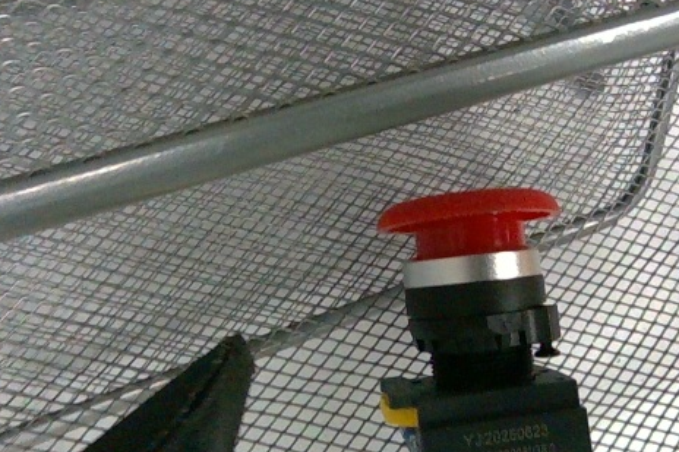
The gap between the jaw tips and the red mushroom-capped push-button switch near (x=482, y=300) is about 13 millimeters.
